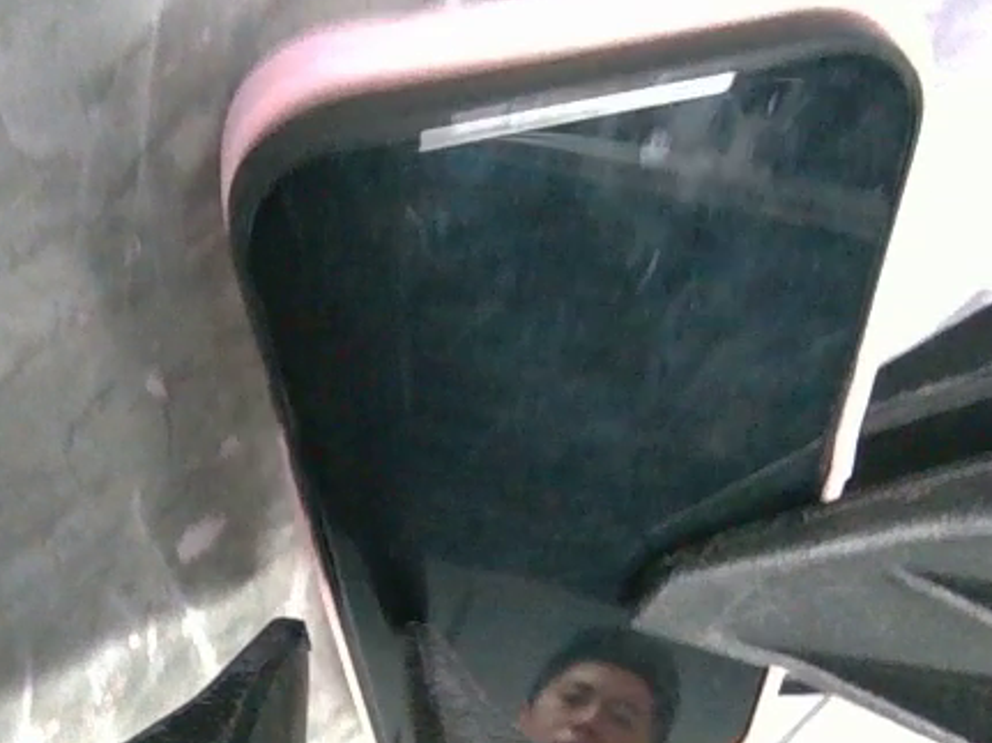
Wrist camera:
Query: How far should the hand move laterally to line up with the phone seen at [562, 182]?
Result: From here, 2.3 cm right.
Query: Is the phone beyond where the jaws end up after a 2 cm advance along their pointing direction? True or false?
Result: false
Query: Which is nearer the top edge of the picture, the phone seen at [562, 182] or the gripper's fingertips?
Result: The phone seen at [562, 182] is closer to the top edge than the gripper's fingertips.
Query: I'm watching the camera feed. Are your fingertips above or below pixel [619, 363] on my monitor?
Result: In the picture, the fingertips are below pixel [619, 363].
